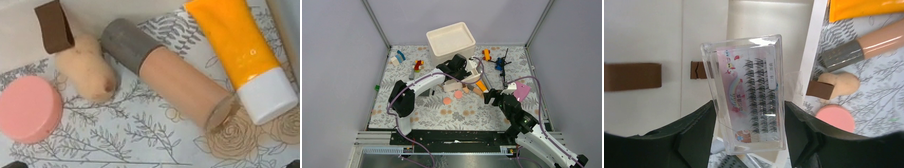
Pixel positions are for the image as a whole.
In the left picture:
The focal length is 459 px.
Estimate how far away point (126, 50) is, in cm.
34.1
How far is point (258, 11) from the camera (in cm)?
34.9
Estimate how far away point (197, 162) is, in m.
0.324
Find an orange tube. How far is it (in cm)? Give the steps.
Position in the image: (241, 47)
Opposite edges: (222, 65), (265, 42)
Apparent span = √((265 - 222)² + (65 - 42)²) = 49 px
Real span ≈ 3.4 cm
Depth = focal length · real span / apparent span = 459 · 3.4 / 49 = 31.8 cm
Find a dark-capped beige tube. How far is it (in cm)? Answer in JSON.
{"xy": [166, 73], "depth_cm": 32.4}
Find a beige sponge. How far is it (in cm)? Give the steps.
Position in the image: (81, 62)
Opposite edges: (72, 48), (112, 97)
Apparent span = √((112 - 72)² + (97 - 48)²) = 63 px
Real span ≈ 4.7 cm
Depth = focal length · real span / apparent span = 459 · 4.7 / 63 = 34.2 cm
